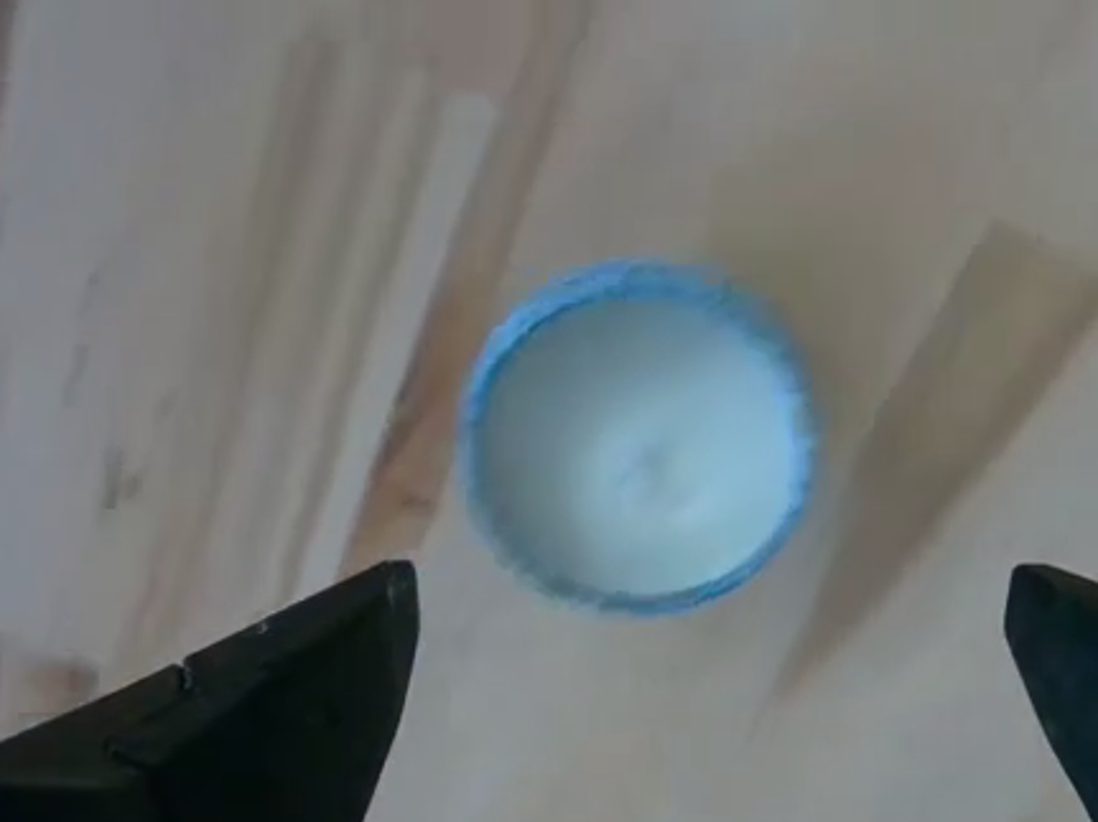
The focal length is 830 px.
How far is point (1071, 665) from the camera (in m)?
0.090
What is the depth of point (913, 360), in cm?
17.9
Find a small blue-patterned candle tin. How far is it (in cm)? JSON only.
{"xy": [638, 431], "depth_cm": 15.3}
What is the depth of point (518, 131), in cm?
16.3
